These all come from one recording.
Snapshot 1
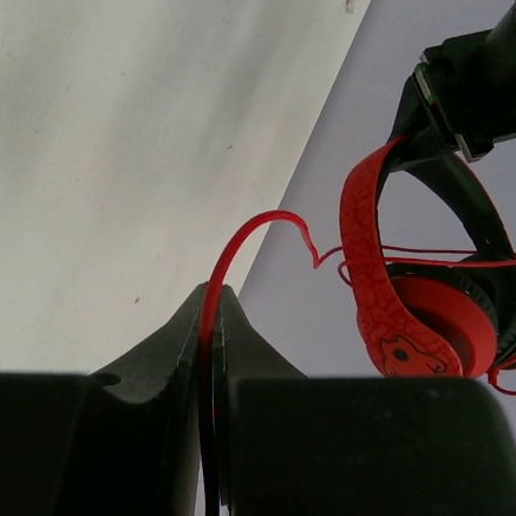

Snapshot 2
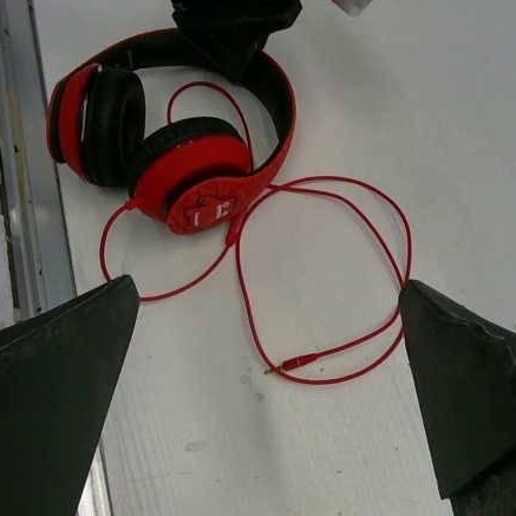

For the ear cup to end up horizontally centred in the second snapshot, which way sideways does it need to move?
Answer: right
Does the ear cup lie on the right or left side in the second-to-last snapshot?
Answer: right
